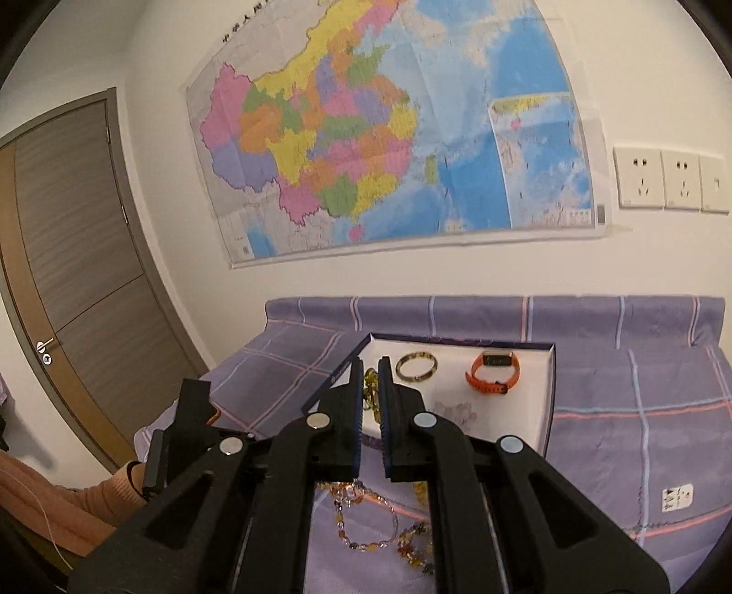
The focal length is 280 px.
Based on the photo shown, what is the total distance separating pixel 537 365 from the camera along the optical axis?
0.324 meters

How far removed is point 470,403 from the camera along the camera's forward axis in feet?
1.022

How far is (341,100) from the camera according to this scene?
1.310 feet

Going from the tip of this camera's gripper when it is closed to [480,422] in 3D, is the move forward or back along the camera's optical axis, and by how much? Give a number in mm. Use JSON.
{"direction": "forward", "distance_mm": 152}

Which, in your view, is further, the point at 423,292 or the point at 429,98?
the point at 423,292

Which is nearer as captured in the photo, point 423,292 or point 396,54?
point 396,54

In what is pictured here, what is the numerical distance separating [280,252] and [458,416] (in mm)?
553

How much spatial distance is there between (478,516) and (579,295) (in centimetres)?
44.3

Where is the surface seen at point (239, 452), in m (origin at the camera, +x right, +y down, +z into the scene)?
(-0.033, 0.041, 0.059)

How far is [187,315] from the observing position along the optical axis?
134.7 cm

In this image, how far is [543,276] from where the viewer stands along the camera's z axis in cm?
38.0

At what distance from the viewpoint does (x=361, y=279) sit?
575mm

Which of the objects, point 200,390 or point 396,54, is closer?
point 200,390

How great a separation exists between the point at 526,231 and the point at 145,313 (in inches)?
64.24

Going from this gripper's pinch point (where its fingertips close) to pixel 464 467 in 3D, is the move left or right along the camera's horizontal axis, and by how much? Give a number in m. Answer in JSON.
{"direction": "right", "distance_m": 0.022}

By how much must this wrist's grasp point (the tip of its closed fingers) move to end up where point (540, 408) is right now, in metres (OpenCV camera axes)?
(0.199, 0.097, 0.135)

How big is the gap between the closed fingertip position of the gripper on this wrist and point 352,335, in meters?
0.408

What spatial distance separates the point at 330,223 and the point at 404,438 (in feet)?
1.695

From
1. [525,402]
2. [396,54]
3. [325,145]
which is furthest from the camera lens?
[325,145]

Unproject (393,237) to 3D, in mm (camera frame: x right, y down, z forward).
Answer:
(44, -101, 491)

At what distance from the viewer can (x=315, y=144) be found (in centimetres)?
46.9

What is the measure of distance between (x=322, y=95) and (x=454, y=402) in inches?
21.11

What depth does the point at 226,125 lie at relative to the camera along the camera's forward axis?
1.833ft

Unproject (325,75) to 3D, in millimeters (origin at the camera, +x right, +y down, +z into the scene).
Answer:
(-78, -390, 385)

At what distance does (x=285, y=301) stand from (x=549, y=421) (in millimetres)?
647

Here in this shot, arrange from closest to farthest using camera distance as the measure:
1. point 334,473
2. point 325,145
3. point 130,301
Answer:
point 334,473 → point 325,145 → point 130,301

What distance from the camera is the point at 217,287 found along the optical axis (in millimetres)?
964
